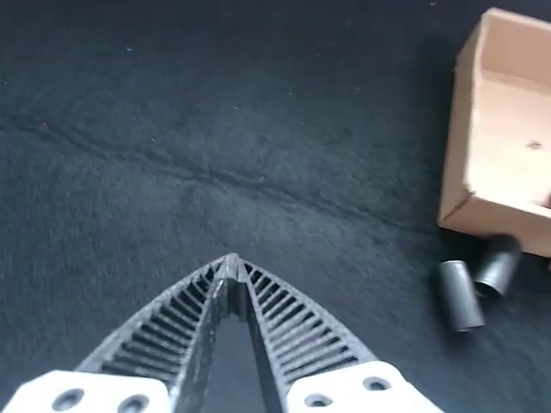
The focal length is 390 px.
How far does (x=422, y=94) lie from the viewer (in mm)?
275

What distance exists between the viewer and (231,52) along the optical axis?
273 millimetres

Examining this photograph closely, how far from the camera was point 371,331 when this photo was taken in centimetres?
19.3

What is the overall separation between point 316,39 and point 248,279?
0.751 ft

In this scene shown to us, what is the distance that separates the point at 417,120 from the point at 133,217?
190 mm

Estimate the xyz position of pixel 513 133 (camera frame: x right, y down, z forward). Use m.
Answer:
(0.164, -0.045, 0.262)

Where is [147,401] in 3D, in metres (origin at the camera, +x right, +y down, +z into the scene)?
(-0.021, 0.036, 0.070)

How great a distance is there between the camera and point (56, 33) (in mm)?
263

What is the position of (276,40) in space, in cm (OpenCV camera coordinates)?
(0.7, -11.7, 28.4)

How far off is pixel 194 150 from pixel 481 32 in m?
0.206

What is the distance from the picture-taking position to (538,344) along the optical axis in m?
0.199

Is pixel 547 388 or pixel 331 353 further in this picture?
pixel 547 388

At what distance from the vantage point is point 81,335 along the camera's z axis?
0.177 meters

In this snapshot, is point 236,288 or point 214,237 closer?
point 236,288

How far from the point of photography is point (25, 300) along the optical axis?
0.182m

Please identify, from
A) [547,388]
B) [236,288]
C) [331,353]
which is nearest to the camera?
[331,353]

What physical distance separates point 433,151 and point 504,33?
10.1cm

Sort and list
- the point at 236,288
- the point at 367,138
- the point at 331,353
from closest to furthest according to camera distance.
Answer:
the point at 331,353 < the point at 236,288 < the point at 367,138

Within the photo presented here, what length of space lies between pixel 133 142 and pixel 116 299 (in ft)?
0.303

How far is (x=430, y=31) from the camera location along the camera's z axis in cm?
30.8

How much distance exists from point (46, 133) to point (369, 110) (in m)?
0.200

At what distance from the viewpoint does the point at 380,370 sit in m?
0.080
